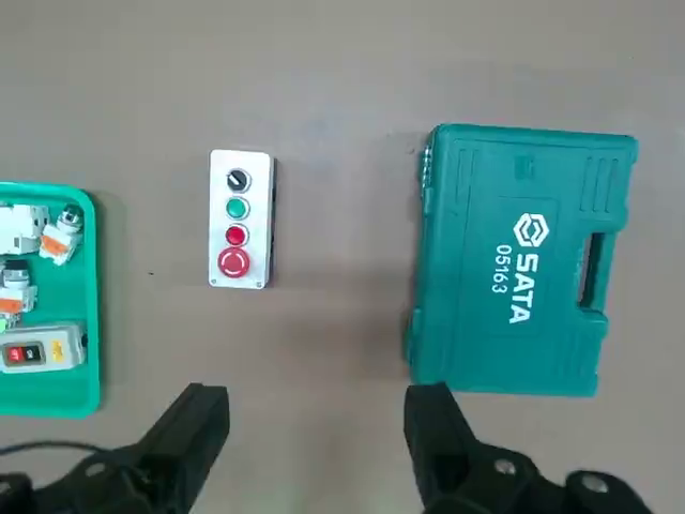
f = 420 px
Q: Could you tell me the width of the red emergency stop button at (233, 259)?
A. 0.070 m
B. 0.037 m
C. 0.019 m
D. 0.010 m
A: B
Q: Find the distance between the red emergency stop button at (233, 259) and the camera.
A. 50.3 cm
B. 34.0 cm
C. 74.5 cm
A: A
